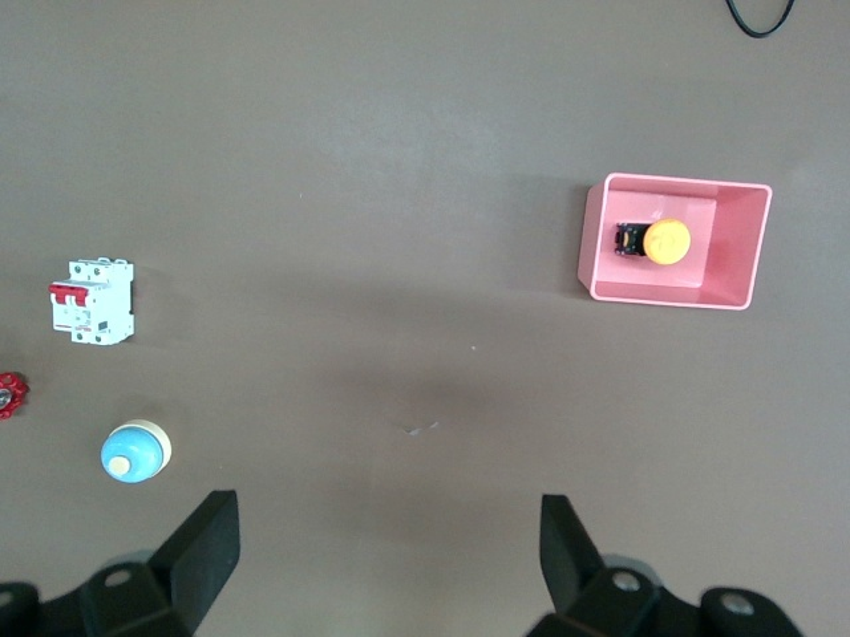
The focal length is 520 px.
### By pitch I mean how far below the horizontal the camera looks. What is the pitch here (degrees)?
About 79°.

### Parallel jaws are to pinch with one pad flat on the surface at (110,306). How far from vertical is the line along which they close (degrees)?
About 90°.

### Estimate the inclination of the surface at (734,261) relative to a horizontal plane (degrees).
About 85°.

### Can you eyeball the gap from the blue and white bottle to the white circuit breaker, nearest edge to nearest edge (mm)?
About 92 millimetres.

